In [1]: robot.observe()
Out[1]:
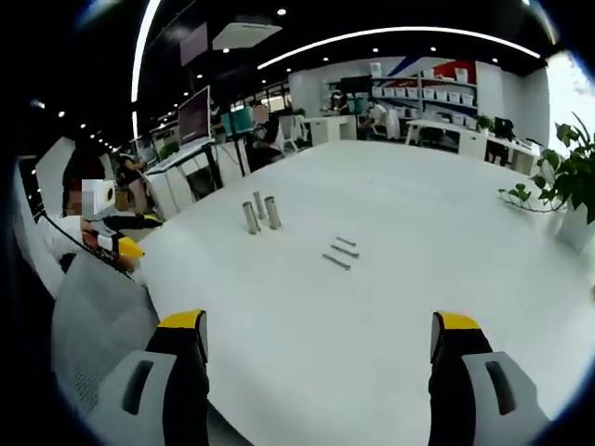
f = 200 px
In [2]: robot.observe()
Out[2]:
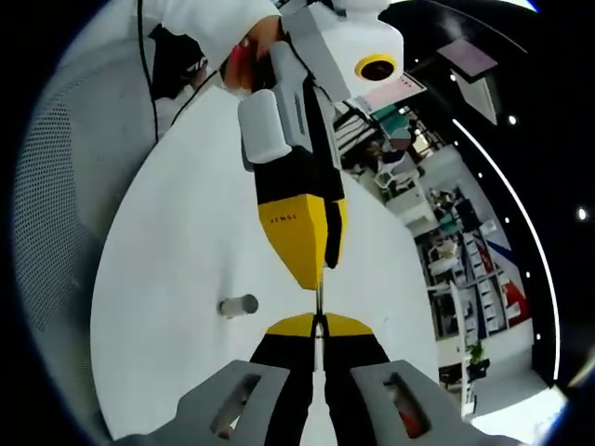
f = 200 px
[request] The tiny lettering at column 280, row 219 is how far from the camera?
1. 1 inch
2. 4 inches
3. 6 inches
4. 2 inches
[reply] 2
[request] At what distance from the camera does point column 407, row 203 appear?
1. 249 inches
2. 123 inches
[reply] 2
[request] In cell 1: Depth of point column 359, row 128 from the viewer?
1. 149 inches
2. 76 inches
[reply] 1
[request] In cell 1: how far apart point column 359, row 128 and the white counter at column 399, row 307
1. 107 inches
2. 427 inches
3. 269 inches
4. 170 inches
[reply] 4
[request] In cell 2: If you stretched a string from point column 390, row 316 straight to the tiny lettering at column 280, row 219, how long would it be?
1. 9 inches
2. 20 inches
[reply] 2
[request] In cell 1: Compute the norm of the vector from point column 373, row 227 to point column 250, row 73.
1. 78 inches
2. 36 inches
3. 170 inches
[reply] 1
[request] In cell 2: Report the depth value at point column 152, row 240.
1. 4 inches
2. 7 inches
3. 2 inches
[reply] 2
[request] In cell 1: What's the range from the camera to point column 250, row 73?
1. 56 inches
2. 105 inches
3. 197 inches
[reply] 1
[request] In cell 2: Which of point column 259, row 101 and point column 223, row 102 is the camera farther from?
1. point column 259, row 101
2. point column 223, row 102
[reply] 2
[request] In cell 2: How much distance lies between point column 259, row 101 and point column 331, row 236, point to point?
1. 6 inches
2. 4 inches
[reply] 2
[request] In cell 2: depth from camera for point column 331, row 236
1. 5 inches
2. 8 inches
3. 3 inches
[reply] 1
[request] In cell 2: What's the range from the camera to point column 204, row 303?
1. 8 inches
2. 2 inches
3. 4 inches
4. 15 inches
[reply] 1
